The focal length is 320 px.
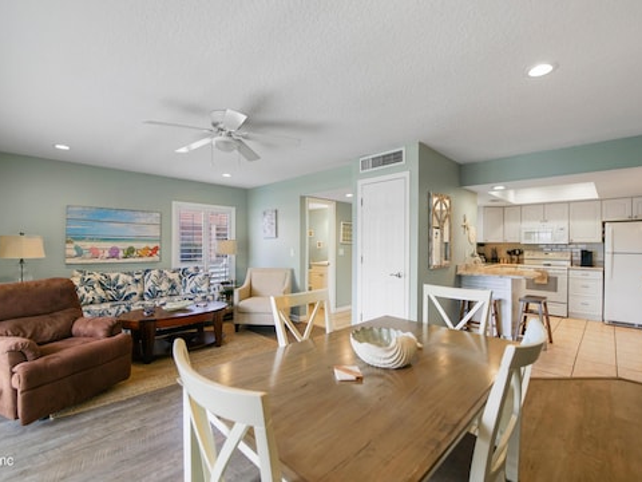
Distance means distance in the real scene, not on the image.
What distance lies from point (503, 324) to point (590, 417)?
1.53 meters

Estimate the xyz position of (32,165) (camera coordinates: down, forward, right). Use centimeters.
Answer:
(-99, 409, -378)

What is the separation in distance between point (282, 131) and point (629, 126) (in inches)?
125

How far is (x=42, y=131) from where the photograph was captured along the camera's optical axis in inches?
124

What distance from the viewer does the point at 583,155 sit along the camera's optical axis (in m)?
3.41

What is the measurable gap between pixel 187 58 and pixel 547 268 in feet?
21.4

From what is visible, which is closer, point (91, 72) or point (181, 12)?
point (181, 12)

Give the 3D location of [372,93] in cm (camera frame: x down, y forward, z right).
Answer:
(-108, 231, 38)

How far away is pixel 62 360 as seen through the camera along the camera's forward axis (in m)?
2.34

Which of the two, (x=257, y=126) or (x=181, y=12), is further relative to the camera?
(x=257, y=126)

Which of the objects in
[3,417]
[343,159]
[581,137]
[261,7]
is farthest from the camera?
[343,159]

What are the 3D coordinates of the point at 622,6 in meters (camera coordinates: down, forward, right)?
(-1.07, 1.46, 1.38)

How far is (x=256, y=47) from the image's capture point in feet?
5.83

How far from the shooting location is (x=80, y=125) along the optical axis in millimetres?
2971

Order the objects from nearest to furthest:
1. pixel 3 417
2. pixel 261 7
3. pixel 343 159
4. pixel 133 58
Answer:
1. pixel 261 7
2. pixel 133 58
3. pixel 3 417
4. pixel 343 159

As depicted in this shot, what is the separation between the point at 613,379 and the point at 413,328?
2599mm

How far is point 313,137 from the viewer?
3275 millimetres

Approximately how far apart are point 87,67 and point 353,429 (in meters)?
2.53

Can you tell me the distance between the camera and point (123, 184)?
4778mm

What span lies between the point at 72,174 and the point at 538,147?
5.95m

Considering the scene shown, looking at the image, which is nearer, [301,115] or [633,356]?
[301,115]

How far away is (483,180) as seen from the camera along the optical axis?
412 cm

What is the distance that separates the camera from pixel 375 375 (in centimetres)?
131
